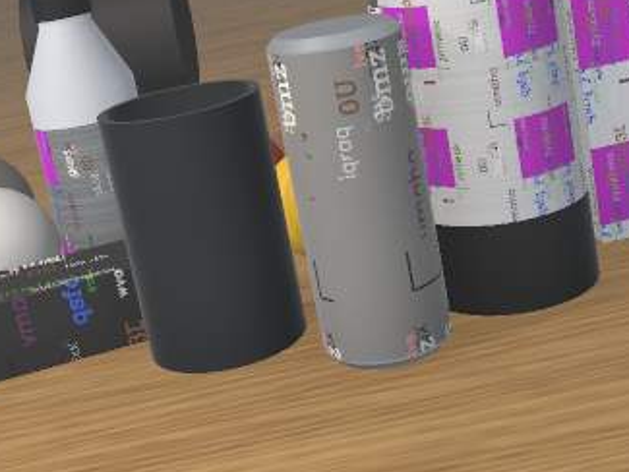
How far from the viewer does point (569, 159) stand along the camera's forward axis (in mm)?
508

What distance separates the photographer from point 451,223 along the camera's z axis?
51.2cm

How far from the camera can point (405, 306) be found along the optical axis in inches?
18.80

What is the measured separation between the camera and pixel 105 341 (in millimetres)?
558

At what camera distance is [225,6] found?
1.810m

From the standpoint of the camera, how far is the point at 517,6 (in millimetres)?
479

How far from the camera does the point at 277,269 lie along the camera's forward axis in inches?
20.39

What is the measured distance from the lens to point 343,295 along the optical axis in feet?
1.569
